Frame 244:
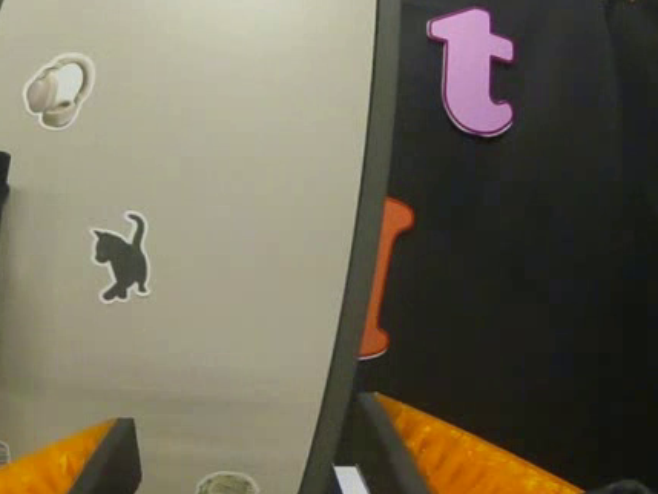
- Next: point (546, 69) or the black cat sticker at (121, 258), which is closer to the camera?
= black cat sticker at (121, 258)
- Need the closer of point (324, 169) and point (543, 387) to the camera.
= point (324, 169)
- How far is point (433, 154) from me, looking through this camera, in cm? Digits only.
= 80.1
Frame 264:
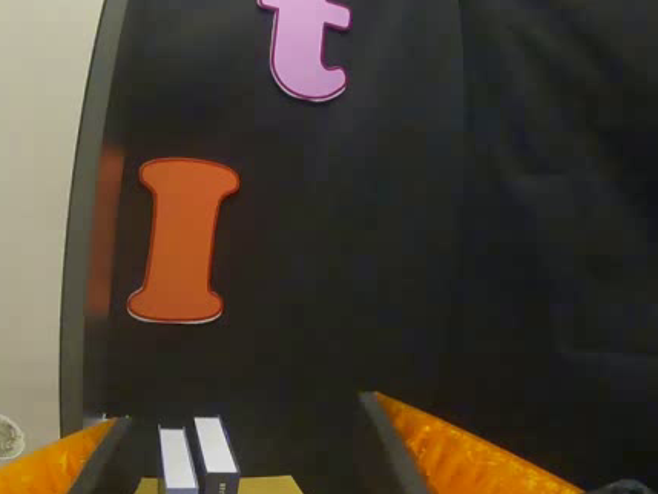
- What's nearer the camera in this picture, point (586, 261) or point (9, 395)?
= point (9, 395)
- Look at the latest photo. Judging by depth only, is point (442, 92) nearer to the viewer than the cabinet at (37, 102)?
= no
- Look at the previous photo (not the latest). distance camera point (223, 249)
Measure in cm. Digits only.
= 27.1
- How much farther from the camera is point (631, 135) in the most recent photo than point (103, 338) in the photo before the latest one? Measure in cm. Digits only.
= 43.3
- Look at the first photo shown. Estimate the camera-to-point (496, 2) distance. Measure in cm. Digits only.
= 82.9
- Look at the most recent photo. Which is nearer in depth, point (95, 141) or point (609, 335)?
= point (95, 141)
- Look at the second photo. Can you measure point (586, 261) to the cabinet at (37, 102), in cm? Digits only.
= 82.2
